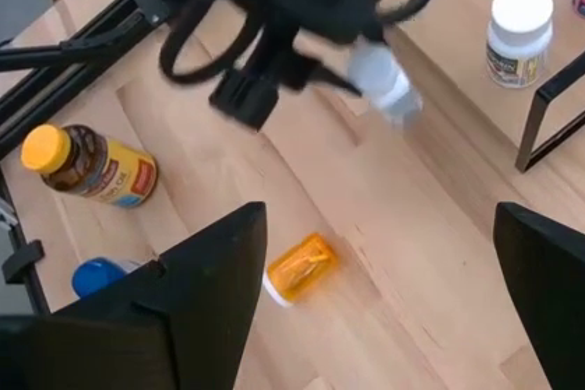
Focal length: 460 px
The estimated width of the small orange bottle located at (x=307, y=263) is 1.6 inches.
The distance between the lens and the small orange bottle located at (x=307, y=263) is 17.0 inches.
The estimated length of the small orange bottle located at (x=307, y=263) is 2.8 inches.
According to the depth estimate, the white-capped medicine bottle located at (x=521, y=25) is 13.1 inches from the camera.
